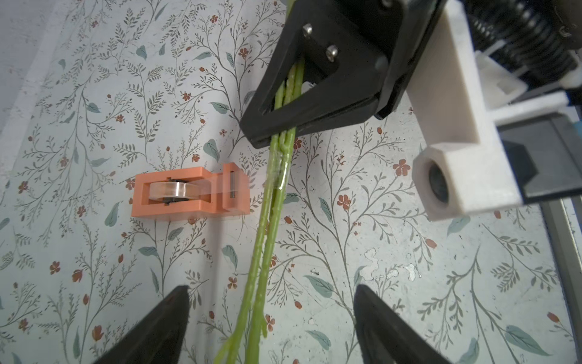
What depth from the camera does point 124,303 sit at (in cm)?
24.8

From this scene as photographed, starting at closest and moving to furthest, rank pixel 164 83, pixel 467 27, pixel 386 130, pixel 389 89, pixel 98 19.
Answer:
pixel 467 27, pixel 389 89, pixel 386 130, pixel 164 83, pixel 98 19

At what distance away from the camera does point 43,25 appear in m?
0.403

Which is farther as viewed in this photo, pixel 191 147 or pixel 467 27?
pixel 191 147

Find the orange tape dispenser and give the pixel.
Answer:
[188,210]

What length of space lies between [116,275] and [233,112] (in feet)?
0.812

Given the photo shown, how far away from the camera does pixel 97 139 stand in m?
0.314

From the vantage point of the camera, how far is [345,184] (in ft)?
0.764

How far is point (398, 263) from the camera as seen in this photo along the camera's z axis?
0.206 metres

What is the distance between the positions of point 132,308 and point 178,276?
6.7 cm

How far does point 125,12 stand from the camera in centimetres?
37.1

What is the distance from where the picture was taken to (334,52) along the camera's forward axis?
0.098 m

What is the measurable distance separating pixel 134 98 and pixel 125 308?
27.9cm

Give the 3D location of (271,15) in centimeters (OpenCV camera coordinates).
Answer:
(-0.8, -23.3, 30.7)

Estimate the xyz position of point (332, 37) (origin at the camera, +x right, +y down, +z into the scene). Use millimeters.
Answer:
(28, -66, 100)

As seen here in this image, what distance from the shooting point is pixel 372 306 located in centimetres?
7.8

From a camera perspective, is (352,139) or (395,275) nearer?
(395,275)

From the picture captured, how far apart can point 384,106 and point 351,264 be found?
159 mm
